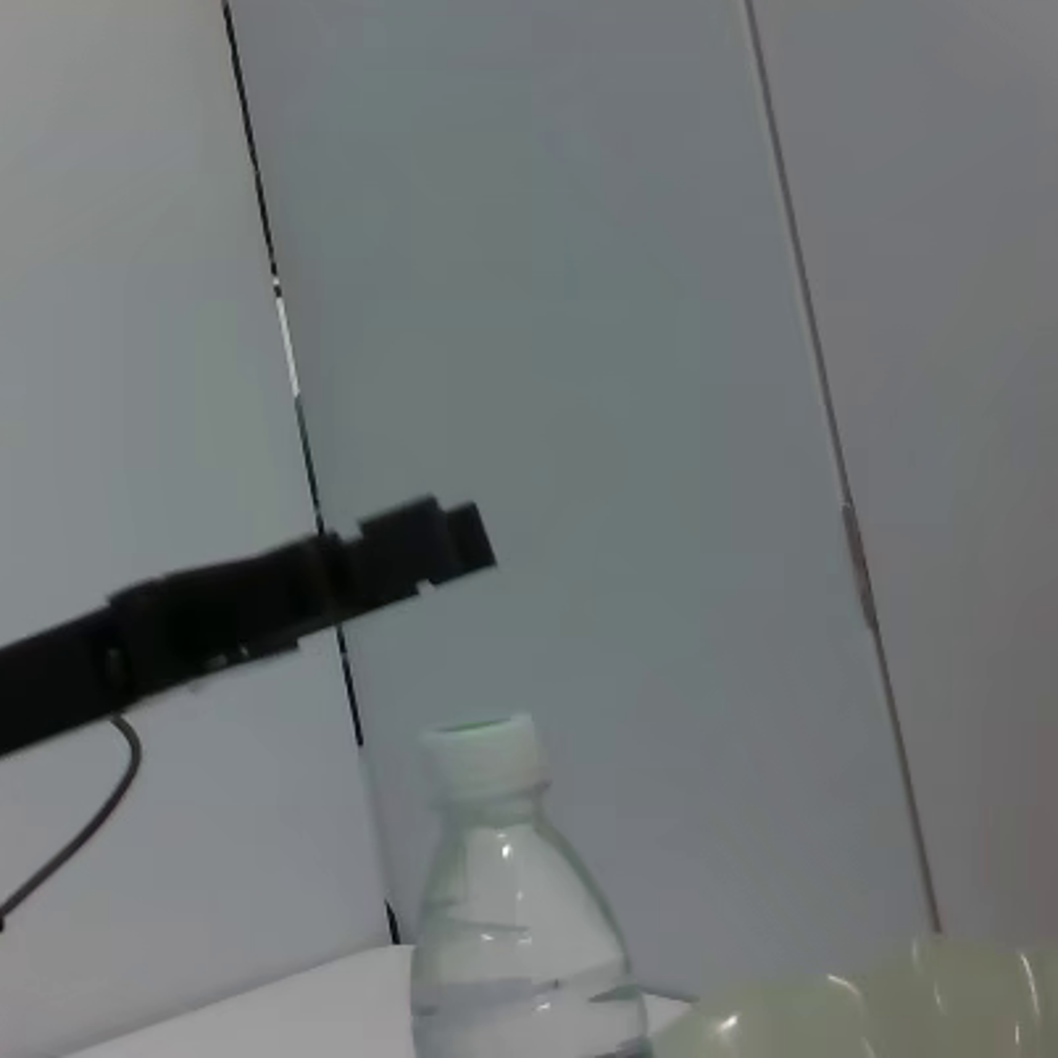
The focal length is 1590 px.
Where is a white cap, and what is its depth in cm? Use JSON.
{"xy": [488, 756], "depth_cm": 40.7}
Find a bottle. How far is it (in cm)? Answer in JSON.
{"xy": [517, 972], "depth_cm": 39.5}
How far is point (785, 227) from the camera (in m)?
0.634
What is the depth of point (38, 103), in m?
0.908
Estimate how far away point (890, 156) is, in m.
0.588
